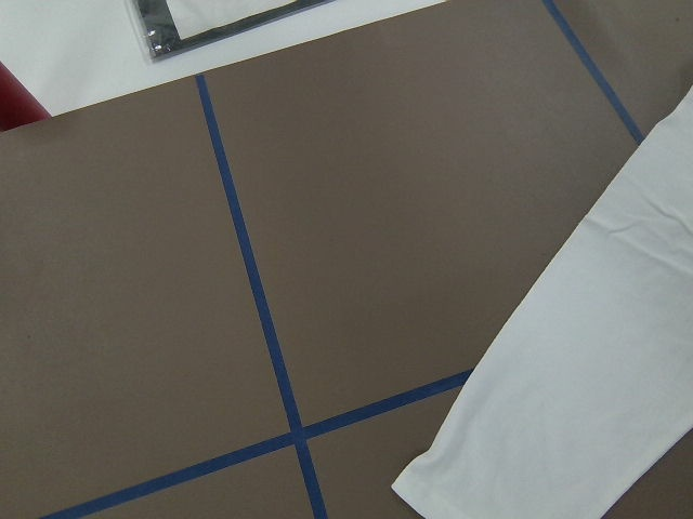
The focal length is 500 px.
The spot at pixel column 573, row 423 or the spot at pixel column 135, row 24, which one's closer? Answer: The spot at pixel column 573, row 423.
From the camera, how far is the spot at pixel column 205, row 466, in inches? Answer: Approximately 16.0 inches.
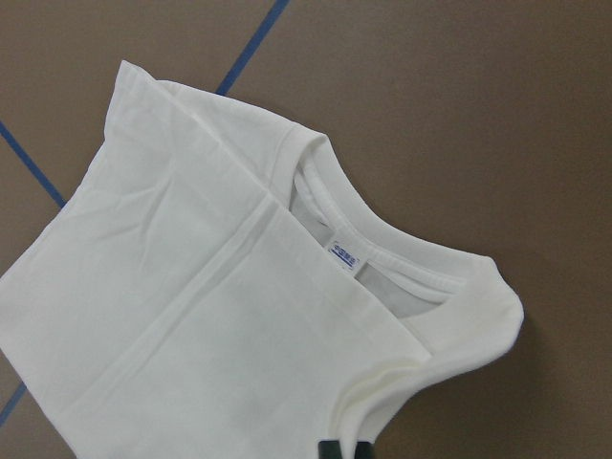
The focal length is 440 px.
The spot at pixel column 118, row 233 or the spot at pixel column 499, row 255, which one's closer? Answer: The spot at pixel column 499, row 255.
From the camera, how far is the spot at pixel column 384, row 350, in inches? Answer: Approximately 11.7 inches.
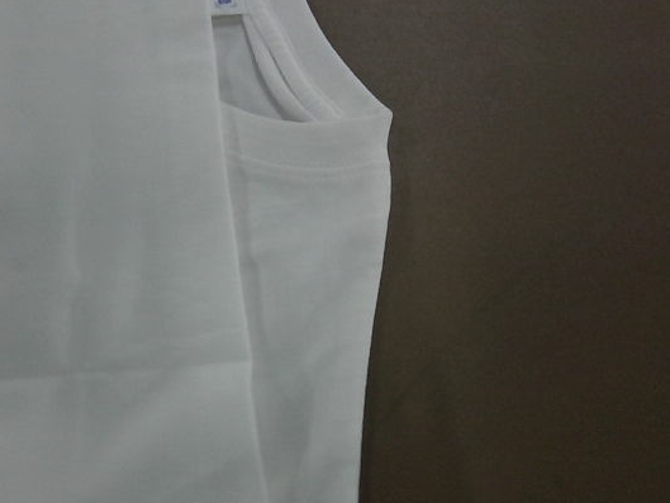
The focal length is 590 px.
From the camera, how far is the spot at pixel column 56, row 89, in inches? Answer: Approximately 9.7 inches.
